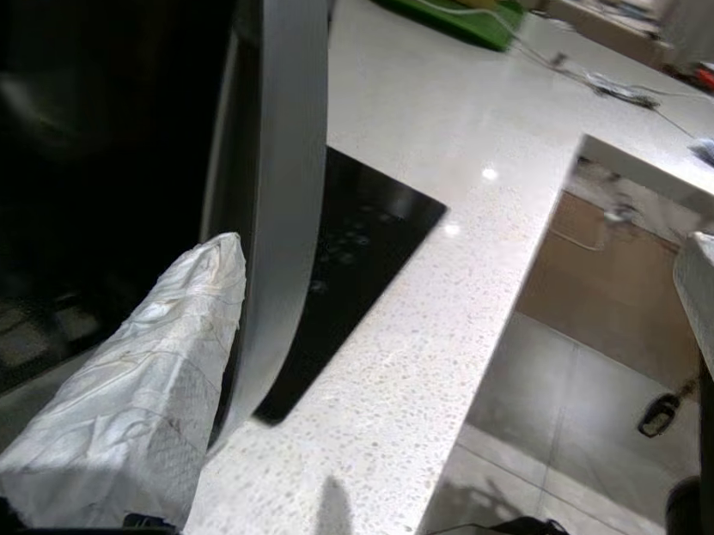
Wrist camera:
Query: Can you estimate how far the point at (316, 534) is from the point at (166, 302)?
A: 0.531 m
B: 0.244 m
C: 0.112 m
D: 0.051 m
Result: B
Query: In terms of distance from the camera, does the point at (211, 485) exceed the point at (528, 399)?
A: No
B: Yes
Result: A
Query: Give me the depth of the point at (486, 208).
A: 0.586 m
B: 0.972 m
Result: A
Query: Work out whether the point at (166, 302) or the point at (653, 386) is the more distant one.
A: the point at (653, 386)
B: the point at (166, 302)
Result: A
Query: Of the two, the point at (316, 534) and the point at (349, 379), which is closest to the camera?
A: the point at (316, 534)
B: the point at (349, 379)
Result: A
Query: How distant is the point at (211, 485) from the point at (486, 208)?
A: 0.217 m
B: 0.395 m
C: 0.120 m
Result: B
